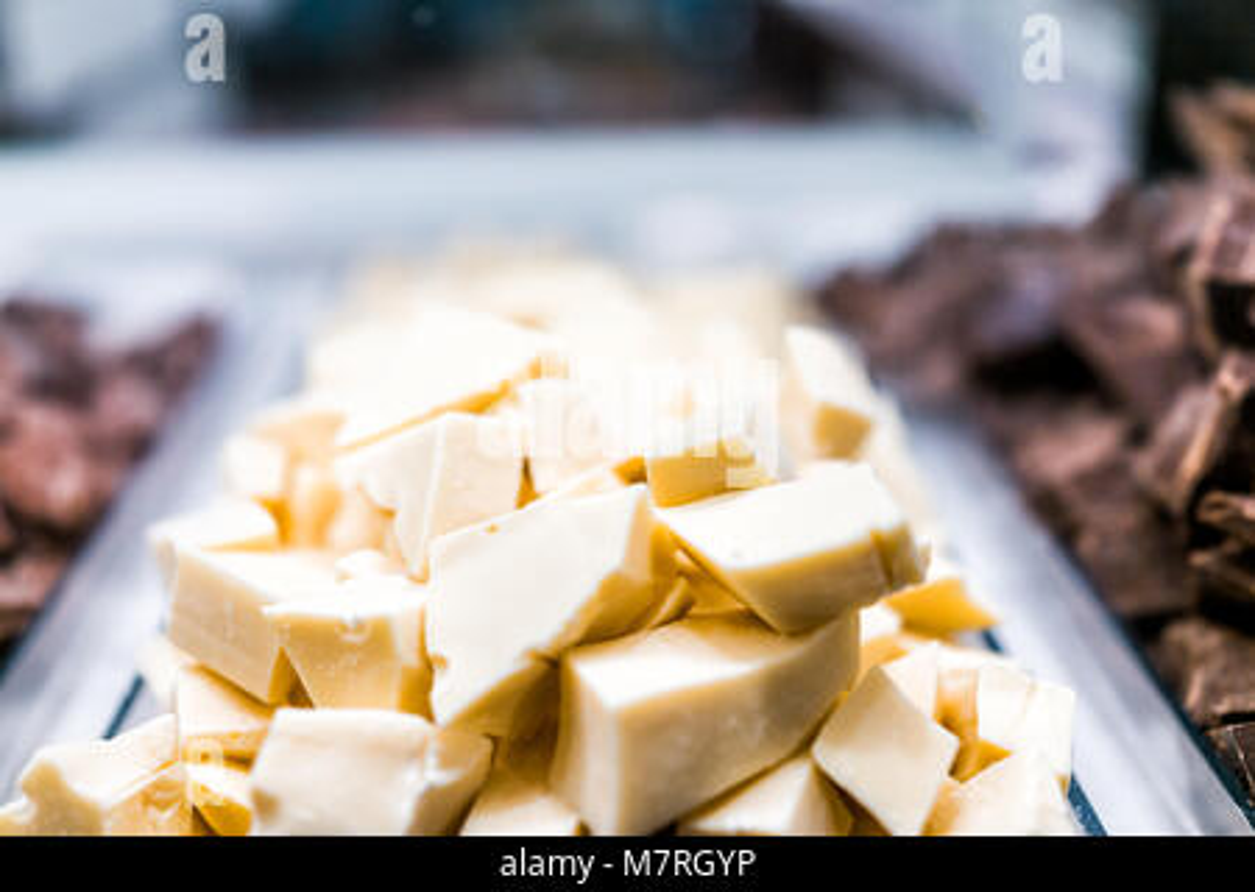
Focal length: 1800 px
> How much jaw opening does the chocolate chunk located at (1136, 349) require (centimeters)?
approximately 3.1 cm
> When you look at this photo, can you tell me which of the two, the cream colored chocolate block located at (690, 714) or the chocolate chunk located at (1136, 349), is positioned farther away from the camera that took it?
the chocolate chunk
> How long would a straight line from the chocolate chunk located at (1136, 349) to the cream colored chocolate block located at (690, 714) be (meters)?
approximately 0.180 m
